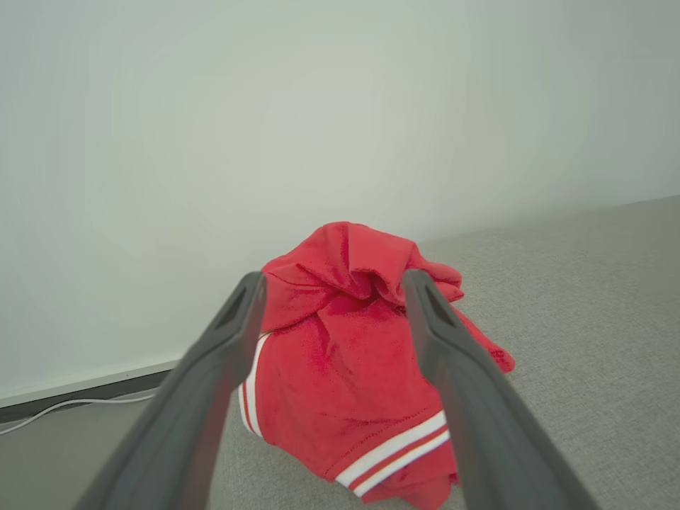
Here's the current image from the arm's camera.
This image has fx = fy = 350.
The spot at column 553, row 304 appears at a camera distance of 0.36 meters.
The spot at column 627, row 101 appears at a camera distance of 0.57 meters.
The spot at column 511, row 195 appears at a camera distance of 0.64 meters.
